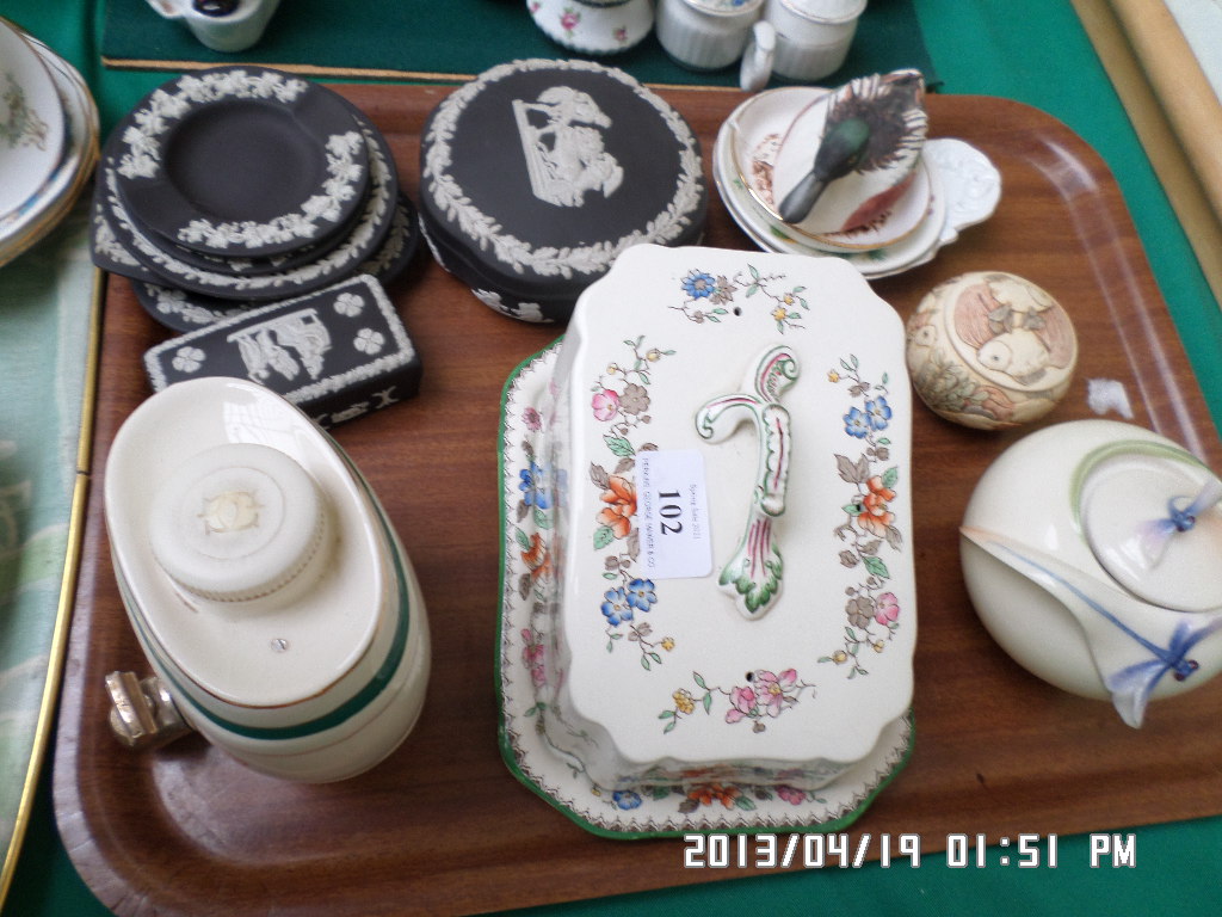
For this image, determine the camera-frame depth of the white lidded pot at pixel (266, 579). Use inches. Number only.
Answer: 11.7
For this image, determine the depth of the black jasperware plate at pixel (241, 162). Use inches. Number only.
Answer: 17.8
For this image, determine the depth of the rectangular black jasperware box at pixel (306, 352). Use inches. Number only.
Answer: 16.6
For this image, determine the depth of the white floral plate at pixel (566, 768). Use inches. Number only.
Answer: 15.7
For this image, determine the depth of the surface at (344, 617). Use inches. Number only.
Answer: 12.4
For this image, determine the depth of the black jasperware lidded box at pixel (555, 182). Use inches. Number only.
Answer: 17.6
